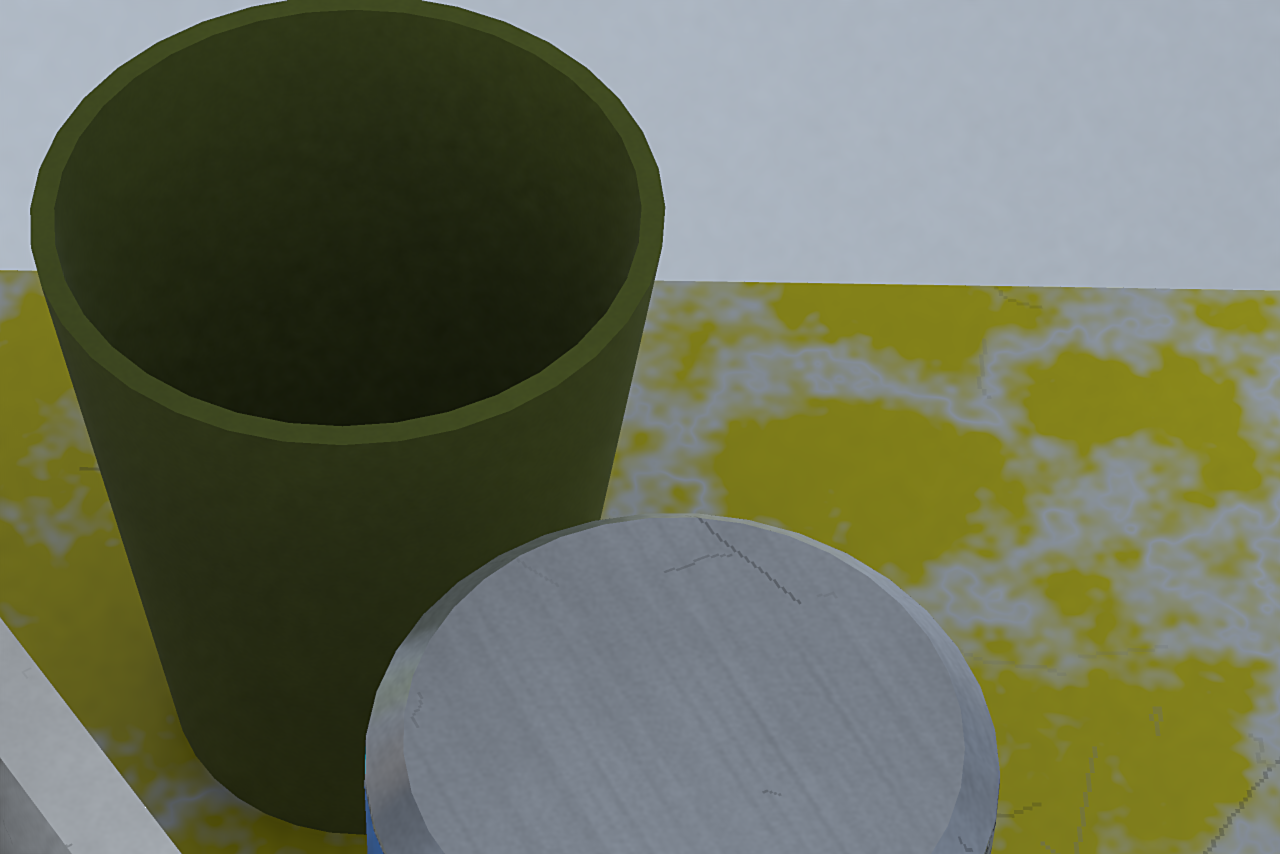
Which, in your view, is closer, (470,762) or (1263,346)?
(470,762)

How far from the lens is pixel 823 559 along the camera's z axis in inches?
16.15

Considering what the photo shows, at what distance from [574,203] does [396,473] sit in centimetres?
6.2

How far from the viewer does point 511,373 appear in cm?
53.6

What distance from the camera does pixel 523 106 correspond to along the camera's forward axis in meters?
0.51

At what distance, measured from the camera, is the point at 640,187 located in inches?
19.06

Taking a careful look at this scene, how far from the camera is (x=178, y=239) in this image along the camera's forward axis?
51.6 centimetres

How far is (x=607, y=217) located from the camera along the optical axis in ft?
1.64

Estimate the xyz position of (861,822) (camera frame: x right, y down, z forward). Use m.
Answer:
(0.022, 0.040, 0.387)

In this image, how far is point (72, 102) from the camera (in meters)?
1.51

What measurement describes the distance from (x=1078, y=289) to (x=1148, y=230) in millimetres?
885

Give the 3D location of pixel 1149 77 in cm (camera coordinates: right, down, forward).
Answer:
(20.5, -14.1, 154.0)

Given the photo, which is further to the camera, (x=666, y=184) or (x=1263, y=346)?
(x=666, y=184)

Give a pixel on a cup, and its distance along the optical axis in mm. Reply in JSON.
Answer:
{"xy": [339, 297], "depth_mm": 536}

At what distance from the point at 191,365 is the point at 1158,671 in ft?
0.48

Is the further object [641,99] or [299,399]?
[641,99]

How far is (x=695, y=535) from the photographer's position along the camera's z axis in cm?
41.2
